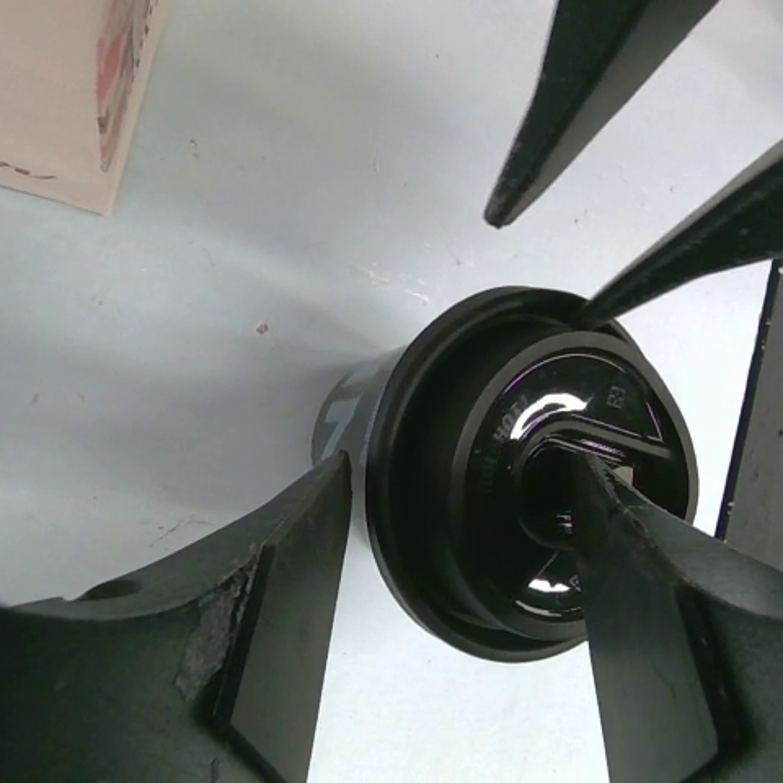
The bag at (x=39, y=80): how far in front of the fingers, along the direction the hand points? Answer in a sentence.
The forward offset of the bag from the gripper's fingertips along the gripper's axis is 1.2 inches.

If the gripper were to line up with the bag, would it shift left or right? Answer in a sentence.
To line up with the bag, the gripper must shift left.

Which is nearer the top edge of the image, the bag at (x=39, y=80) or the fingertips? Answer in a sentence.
The bag at (x=39, y=80) is nearer the top of the image than the fingertips.

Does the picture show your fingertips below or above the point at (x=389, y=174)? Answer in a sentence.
The fingertips appear below the point at (x=389, y=174) in the picture.

